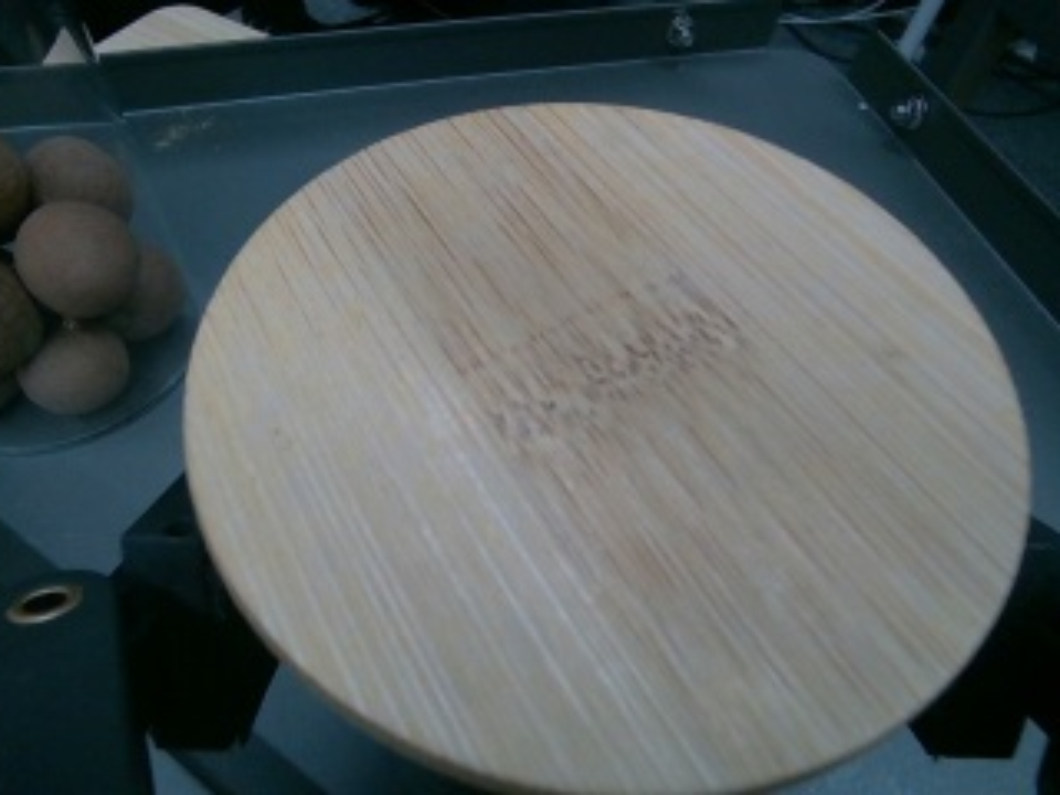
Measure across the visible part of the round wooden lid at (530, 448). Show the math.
Real size ≈ 6.4 cm
Edge pixels: (187, 448), (1028, 448)
Size in pixels = 1028 - 187 = 841 px
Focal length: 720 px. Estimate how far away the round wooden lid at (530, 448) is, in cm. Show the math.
Distance from the camera = focal length × real size / size in pixels = 720 × 6.4 / 841 = 5.5 cm
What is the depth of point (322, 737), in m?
0.12
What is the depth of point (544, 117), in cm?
7.8
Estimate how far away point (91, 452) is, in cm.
15.4
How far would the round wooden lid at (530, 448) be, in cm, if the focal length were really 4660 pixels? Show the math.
Distance from the camera = focal length × real size / size in pixels = 4660 × 6.4 / 841 = 35.5 cm
